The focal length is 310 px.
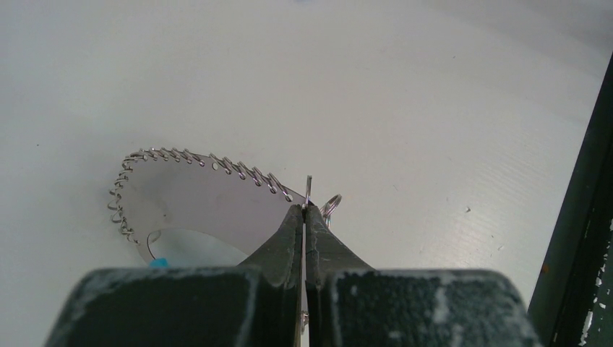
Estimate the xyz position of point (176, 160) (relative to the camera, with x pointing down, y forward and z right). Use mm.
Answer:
(-10, 190, -81)

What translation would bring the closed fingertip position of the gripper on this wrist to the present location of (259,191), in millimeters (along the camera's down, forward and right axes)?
(-9, 26, -26)

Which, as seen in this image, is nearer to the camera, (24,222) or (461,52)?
(24,222)

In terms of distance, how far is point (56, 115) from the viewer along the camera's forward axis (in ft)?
0.889

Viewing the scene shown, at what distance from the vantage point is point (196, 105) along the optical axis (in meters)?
0.280

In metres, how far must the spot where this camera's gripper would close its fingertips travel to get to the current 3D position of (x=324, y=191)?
0.111

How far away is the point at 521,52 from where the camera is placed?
1.035ft

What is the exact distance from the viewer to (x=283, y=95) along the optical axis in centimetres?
28.7

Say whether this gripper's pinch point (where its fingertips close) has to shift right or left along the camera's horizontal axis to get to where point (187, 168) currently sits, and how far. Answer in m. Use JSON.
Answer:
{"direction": "left", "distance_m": 0.072}

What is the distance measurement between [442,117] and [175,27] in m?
0.273

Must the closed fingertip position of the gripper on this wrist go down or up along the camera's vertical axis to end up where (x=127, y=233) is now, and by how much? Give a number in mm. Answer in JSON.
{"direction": "down", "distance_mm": 27}

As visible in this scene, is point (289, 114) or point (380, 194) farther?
point (289, 114)

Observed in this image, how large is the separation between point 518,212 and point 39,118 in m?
0.421

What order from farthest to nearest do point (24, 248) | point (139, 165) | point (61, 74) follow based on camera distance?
point (61, 74)
point (24, 248)
point (139, 165)

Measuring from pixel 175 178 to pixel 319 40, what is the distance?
0.200m

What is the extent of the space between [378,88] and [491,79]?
11.5cm

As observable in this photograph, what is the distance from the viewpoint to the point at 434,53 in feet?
1.017

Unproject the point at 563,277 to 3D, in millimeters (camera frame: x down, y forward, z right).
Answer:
(85, 258, 213)

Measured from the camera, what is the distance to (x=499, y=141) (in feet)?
0.926

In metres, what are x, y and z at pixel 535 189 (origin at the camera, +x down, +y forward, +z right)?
(0.011, 0.269, 0.197)

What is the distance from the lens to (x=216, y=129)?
0.898 feet

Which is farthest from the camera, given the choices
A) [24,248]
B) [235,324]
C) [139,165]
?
[24,248]

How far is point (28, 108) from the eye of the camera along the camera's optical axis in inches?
10.69

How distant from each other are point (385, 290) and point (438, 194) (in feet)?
0.829

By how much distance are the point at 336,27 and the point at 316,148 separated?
5.30 inches

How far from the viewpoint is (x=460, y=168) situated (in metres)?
0.272
